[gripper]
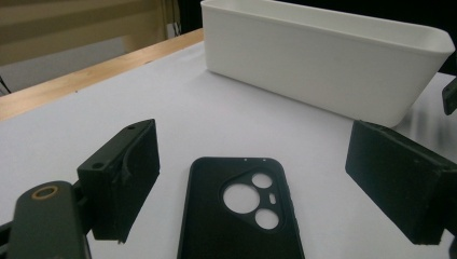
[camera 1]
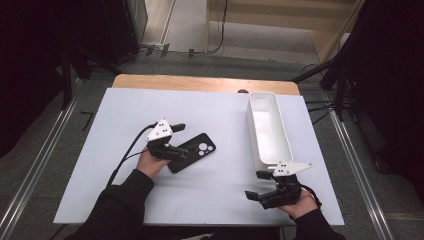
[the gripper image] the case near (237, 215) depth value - 17.4 cm
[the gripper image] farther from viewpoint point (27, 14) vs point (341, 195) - Point (27, 14)
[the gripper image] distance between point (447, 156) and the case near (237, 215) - 22.9 cm
